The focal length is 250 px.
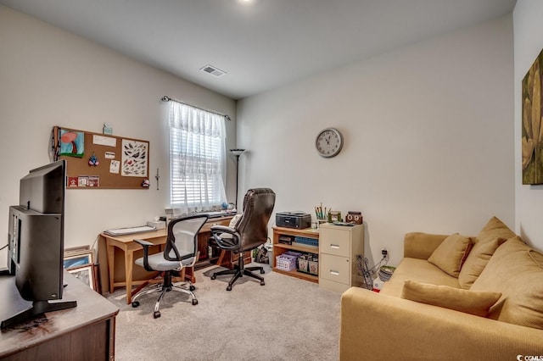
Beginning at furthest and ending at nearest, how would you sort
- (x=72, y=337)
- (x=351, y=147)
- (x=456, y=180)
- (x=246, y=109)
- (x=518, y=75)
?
1. (x=246, y=109)
2. (x=351, y=147)
3. (x=456, y=180)
4. (x=518, y=75)
5. (x=72, y=337)

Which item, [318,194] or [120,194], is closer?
[120,194]

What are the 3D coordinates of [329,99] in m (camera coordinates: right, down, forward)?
(0.83, -1.16, 3.57)

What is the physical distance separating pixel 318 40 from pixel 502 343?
291 cm

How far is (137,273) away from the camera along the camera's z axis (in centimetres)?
318

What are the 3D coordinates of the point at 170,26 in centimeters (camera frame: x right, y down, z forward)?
(-103, -157, 255)

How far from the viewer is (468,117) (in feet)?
8.44

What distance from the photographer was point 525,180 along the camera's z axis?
1876 mm

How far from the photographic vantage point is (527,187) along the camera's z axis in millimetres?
1941

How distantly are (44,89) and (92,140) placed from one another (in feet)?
1.99

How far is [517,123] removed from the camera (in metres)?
2.27

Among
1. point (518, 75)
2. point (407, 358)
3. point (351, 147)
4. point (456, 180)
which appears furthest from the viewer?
point (351, 147)

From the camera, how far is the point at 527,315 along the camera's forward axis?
3.28 feet

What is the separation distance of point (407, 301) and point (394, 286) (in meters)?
0.76

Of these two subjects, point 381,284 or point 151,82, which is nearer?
point 381,284

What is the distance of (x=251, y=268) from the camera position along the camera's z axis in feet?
11.3

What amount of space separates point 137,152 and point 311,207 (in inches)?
98.1

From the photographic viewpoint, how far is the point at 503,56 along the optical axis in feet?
7.91

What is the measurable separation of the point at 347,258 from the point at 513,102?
7.31 feet

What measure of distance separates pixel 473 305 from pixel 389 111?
8.07 feet

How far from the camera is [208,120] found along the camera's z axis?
13.5 ft

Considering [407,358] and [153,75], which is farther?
[153,75]

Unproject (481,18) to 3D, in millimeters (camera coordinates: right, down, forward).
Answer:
(2055, -1590, 2447)
